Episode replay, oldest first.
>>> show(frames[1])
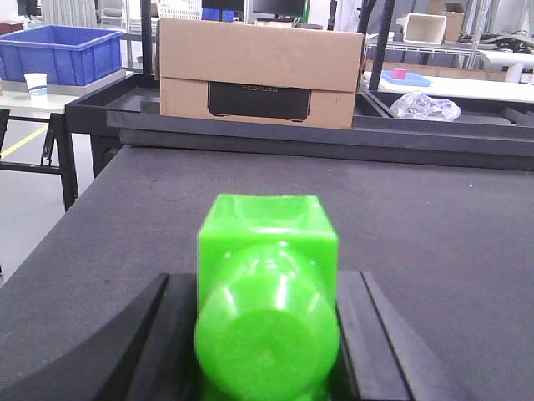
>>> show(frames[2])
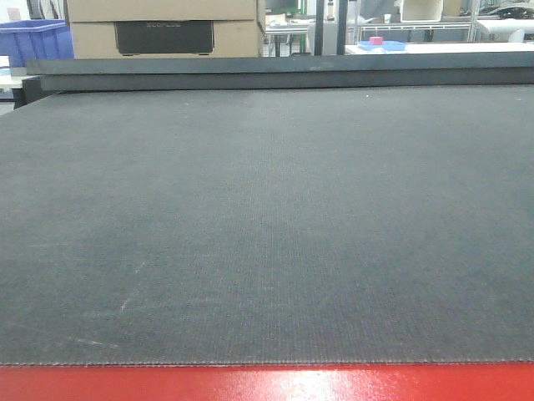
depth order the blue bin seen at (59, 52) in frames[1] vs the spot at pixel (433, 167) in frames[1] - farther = blue bin seen at (59, 52) in frames[1]
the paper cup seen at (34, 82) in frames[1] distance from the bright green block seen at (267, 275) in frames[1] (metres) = 1.569
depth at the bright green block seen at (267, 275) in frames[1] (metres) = 0.080
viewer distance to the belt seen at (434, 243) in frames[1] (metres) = 0.689
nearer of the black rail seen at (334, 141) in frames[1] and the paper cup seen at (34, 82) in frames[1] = black rail
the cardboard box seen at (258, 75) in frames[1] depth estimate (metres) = 0.943
